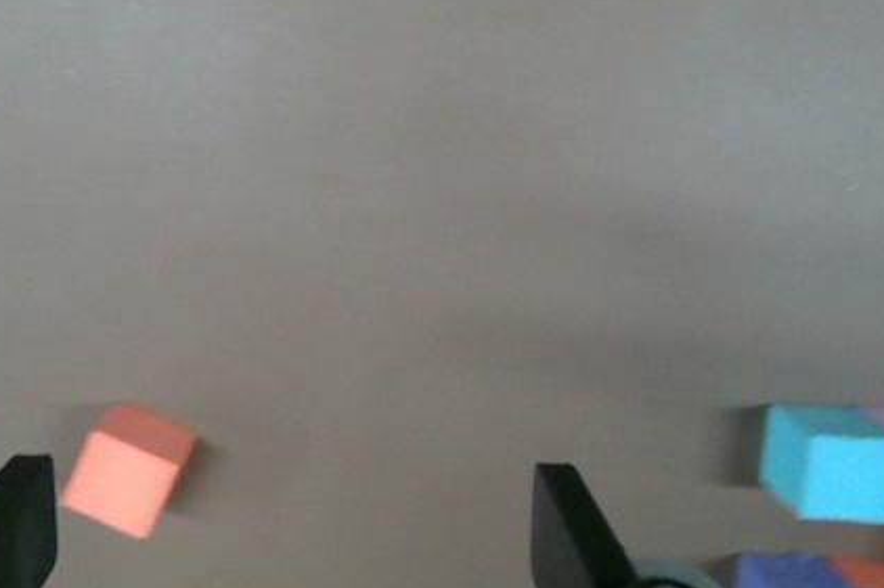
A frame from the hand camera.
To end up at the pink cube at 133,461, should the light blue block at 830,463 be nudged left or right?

Left

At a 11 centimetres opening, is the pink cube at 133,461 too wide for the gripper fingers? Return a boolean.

False

